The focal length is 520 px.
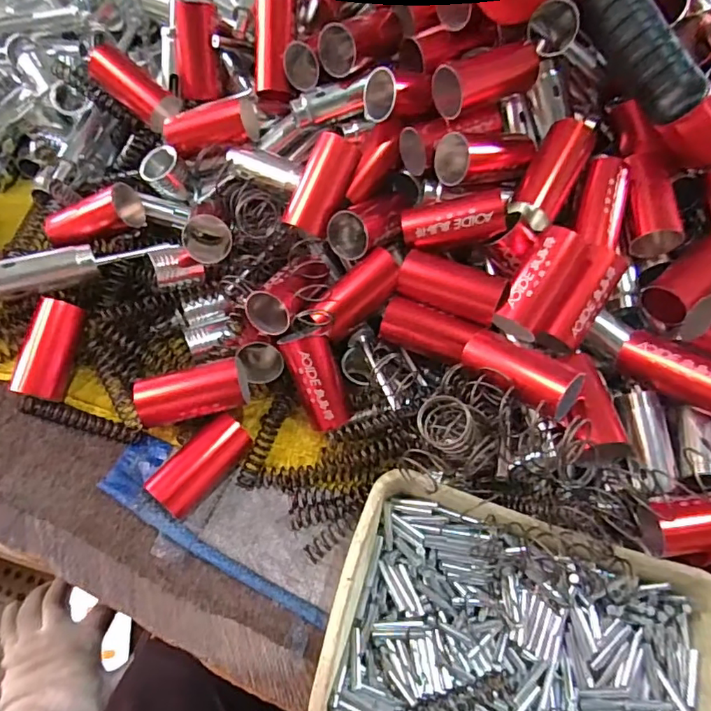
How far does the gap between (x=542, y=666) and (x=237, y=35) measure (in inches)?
17.64

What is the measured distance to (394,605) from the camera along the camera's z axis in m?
0.28

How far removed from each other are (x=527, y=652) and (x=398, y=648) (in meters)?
0.07

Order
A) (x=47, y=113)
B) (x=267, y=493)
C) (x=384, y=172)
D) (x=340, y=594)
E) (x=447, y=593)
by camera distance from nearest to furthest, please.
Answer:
(x=340, y=594) → (x=447, y=593) → (x=267, y=493) → (x=384, y=172) → (x=47, y=113)

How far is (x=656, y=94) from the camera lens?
313 millimetres

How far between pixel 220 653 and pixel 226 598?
0.03 metres

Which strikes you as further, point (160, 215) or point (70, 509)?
point (160, 215)

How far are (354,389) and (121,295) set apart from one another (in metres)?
0.17

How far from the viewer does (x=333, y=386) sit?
324 millimetres

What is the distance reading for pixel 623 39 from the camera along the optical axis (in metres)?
0.31

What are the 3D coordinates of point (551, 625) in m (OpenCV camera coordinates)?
(0.109, 0.150, 0.285)

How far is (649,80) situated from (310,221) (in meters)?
0.21

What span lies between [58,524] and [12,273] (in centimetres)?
15.7

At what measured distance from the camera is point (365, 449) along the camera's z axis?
0.32 m

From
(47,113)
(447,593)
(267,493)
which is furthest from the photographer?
(47,113)

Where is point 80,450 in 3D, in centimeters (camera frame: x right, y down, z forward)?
(-17.3, 6.0, 31.7)

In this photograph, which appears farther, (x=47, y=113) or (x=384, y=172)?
(x=47, y=113)

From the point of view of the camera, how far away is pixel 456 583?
0.948 ft

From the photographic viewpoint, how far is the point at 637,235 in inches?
12.98

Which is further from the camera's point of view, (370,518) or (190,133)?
(190,133)

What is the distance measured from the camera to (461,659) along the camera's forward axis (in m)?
0.27

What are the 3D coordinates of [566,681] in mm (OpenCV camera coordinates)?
(113, 174, 275)

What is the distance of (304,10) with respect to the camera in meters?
0.39
